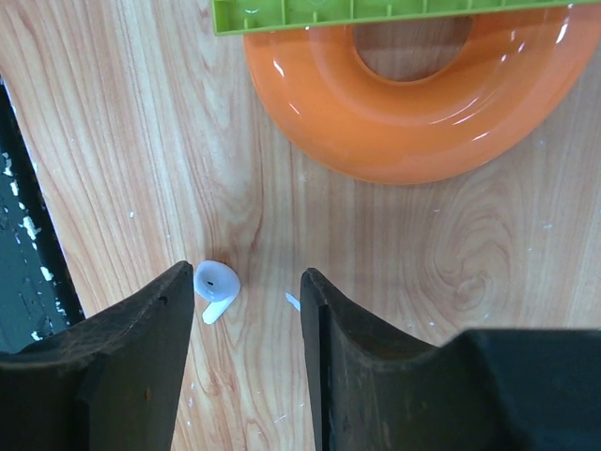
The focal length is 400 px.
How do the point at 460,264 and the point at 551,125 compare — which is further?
the point at 460,264

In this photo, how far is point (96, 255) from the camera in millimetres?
165

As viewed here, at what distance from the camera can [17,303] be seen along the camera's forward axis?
18.3 cm

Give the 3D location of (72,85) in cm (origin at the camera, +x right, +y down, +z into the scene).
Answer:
(-8.1, -5.0, 13.5)

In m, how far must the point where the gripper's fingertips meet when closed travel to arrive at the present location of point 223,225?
0.02

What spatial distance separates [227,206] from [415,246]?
7.0 centimetres

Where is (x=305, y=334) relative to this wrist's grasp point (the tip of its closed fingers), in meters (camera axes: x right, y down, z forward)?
(0.022, 0.018, -0.017)

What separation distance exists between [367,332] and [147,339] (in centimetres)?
4.8

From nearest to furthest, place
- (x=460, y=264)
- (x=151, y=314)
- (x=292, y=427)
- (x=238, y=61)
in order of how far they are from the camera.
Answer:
(x=151, y=314) → (x=238, y=61) → (x=460, y=264) → (x=292, y=427)

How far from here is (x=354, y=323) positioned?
9.0 cm

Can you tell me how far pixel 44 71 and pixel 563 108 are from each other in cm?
16.9

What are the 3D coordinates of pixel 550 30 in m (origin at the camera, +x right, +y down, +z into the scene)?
(0.060, -0.047, 0.102)

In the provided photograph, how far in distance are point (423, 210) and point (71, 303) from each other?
16.1 centimetres

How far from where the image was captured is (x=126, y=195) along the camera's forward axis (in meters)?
0.15

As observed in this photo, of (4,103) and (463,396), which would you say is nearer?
(463,396)

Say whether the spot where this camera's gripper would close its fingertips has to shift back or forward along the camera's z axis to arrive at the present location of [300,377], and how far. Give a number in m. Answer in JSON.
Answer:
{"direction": "forward", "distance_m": 0.034}

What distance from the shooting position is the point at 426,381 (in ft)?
0.15

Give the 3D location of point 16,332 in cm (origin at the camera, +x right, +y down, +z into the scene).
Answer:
(-14.5, 5.5, 19.2)

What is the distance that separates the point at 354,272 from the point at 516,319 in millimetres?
62

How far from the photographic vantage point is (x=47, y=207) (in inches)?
6.18

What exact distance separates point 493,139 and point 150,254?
0.13m

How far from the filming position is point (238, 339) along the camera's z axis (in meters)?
0.18

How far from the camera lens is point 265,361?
0.18 meters

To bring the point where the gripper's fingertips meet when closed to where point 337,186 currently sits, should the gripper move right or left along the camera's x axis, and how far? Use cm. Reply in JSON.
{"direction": "right", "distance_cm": 3.3}

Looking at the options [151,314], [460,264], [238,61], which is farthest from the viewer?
[460,264]

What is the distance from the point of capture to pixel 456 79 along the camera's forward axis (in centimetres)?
11.4

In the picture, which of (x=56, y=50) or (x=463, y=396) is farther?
(x=56, y=50)
